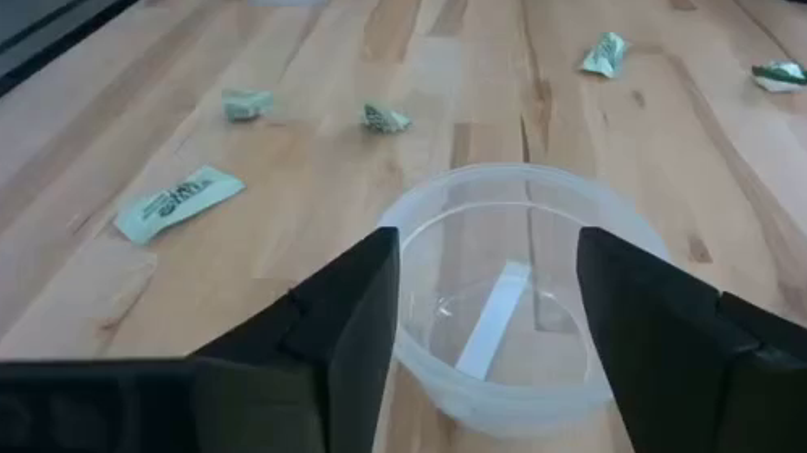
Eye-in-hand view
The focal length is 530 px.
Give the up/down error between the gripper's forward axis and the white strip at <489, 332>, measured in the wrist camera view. down: 8.8 centimetres
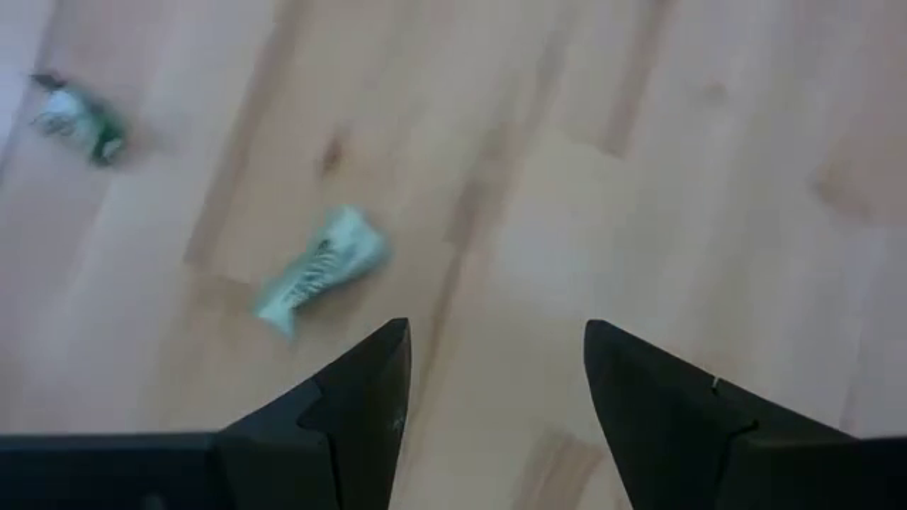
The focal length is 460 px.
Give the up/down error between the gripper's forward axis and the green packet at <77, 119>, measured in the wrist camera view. up: 4.4 centimetres
